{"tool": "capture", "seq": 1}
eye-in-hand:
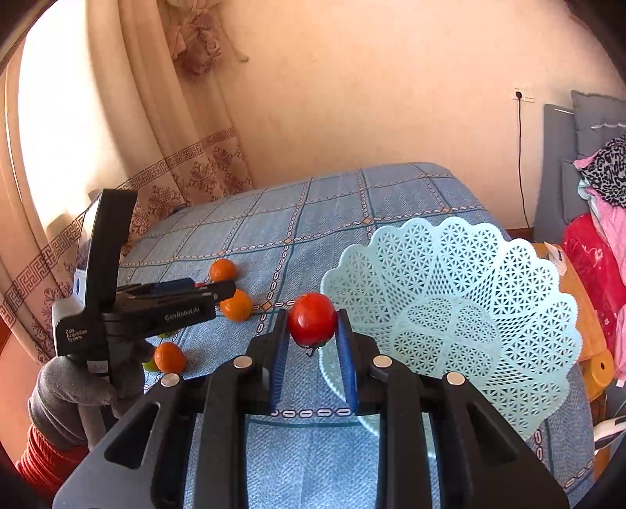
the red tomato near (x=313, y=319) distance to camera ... 10.9 centimeters
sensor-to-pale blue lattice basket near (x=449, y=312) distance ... 19.3 centimeters
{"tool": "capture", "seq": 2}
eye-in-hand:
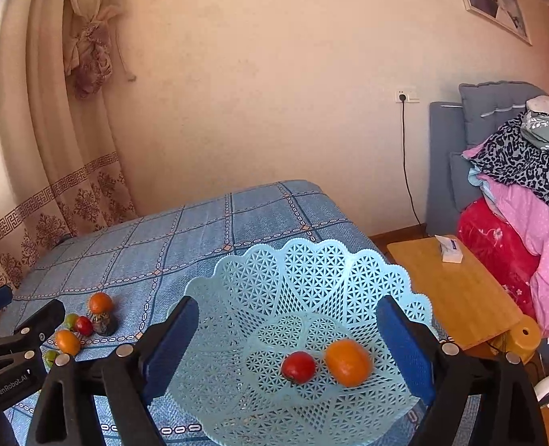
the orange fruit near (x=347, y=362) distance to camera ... 15.3 centimeters
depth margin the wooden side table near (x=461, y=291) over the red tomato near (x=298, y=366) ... 51.9 centimeters
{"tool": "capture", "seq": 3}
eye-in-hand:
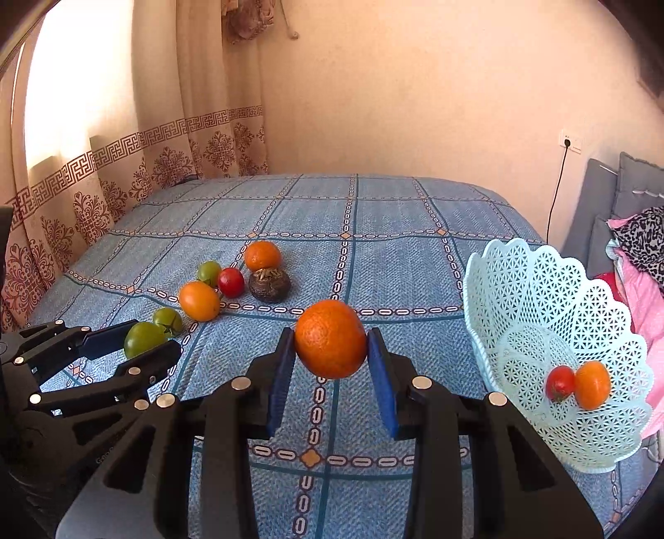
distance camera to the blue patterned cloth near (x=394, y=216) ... 35.7 centimeters
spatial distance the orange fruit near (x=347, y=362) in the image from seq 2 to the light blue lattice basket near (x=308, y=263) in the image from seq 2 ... 12.7 centimeters
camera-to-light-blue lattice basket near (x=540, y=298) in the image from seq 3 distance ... 18.8 centimeters
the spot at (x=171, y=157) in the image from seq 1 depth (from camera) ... 72.4 centimeters
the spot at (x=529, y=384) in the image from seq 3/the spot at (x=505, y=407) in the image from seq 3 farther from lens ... the spot at (x=529, y=384) in the image from seq 3
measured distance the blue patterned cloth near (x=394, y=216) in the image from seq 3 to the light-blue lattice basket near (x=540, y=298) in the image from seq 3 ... 23.1 centimeters
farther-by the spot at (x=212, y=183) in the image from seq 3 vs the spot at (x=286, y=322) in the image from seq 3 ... 31.3 centimeters
